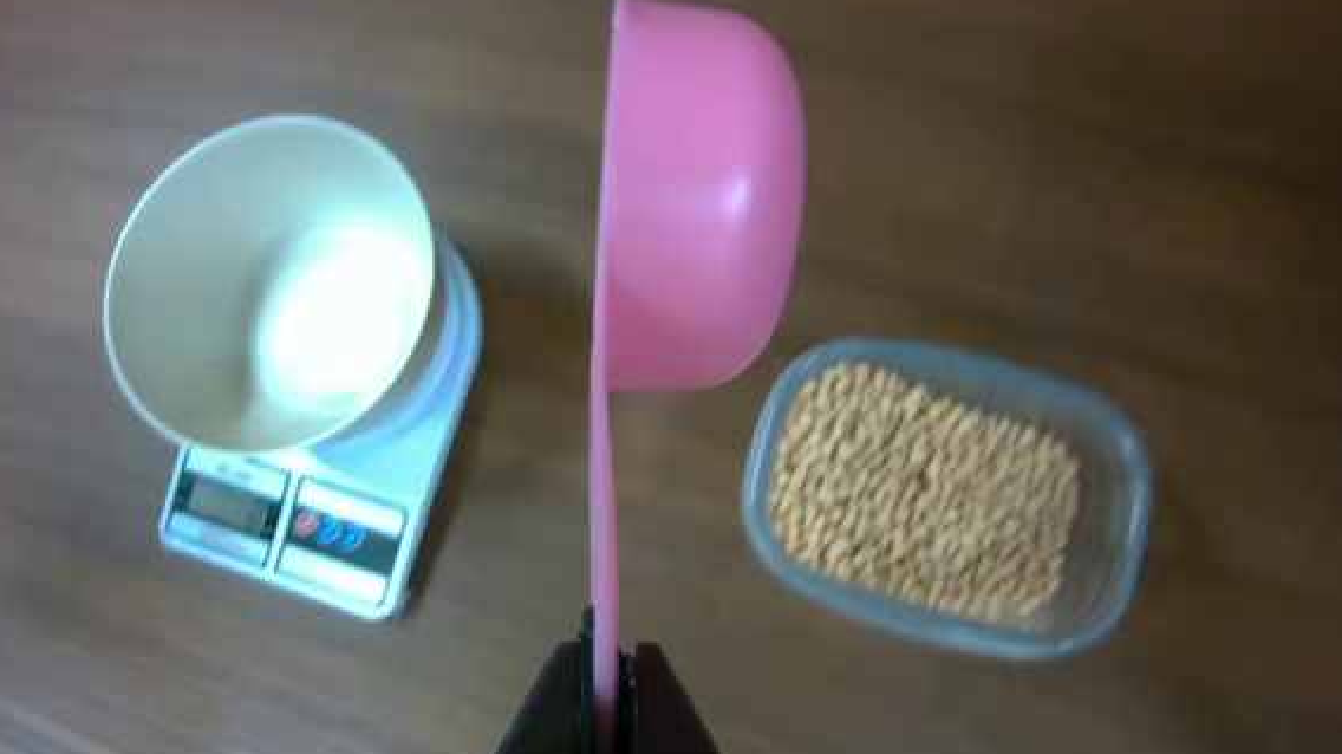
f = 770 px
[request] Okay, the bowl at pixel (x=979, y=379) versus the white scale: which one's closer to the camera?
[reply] The bowl is in front.
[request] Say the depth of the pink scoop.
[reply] 4.0 in from the camera.
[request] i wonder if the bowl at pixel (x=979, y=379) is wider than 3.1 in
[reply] yes
